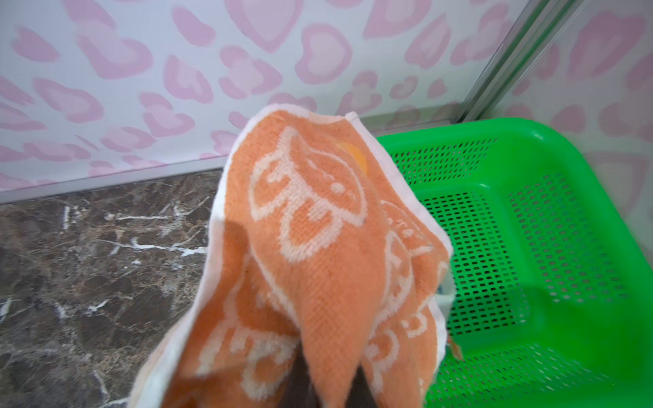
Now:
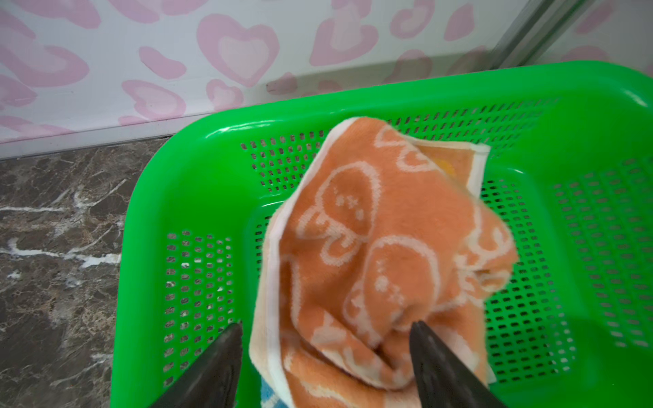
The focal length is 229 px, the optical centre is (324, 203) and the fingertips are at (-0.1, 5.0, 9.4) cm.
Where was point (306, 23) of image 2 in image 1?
[335, 94]
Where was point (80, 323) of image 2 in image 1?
[182, 293]
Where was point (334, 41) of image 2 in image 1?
[353, 103]
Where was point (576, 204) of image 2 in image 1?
[522, 206]
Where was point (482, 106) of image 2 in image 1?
[449, 144]
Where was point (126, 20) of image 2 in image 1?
[227, 98]
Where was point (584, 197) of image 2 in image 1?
[525, 201]
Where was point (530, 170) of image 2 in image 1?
[491, 184]
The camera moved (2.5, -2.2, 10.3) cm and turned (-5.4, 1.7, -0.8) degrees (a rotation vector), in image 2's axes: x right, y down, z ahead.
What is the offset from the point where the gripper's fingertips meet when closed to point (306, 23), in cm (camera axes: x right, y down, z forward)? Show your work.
Match in image 1: (335, 94)
Lens distortion: small
Corrected for the turn = (335, 94) rotated by (5.4, -1.7, 0.8) degrees = (330, 66)
Shift in y = 66 - 23 = 43 px
Pixels from centre = 66 - 203 = -137 px
Depth = (focal length × move down - pixels from centre × move ahead) / shift = (229 × (-2.2) - (-137) × 10.3) / 43 = (-503.8 - (-1411.1)) / 43 = 907.3 / 43 = 21.1 cm
Right of the camera ≈ -1.7 cm
Down from the camera ≈ -15.6 cm
From the fingertips = (right, down, depth) - fingertips = (-1.7, -15.6, 21.1) - (-0.1, 5.0, 9.4) = (-1.6, -20.6, 11.7) cm
Between the fingers? no
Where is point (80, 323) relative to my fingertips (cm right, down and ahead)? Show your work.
Match in image 1: (182, 293)
Lens distortion: small
Corrected for the turn = (182, 293) rotated by (5.4, -1.7, 0.8) degrees = (176, 268)
Shift in x = 176 - 80 = 96 px
Pixels from centre = 176 - 324 = -148 px
Depth = (focal length × move right - pixels from centre × move ahead) / shift = (229 × 2.5 - (-148) × 10.3) / 96 = (572.5 - (-1524.4)) / 96 = 2096.9 / 96 = 21.8 cm
Right of the camera ≈ -23.4 cm
Down from the camera ≈ 10.7 cm
From the fingertips = (right, down, depth) - fingertips = (-23.4, 10.7, 21.8) - (-0.1, 5.0, 9.4) = (-23.3, 5.7, 12.4) cm
Between the fingers? no
